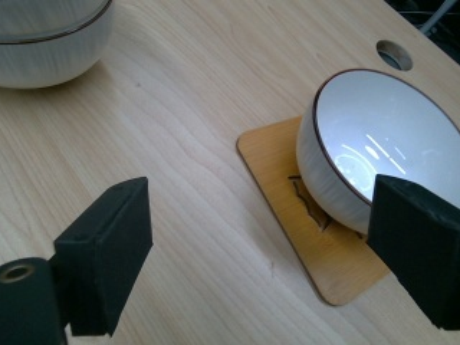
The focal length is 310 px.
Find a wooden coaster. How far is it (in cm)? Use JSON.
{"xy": [344, 266], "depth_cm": 21.1}
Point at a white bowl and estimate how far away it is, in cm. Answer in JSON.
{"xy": [375, 130], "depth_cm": 24.3}
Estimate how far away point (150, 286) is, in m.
0.179
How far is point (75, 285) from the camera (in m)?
0.064
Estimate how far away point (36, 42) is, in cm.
15.8
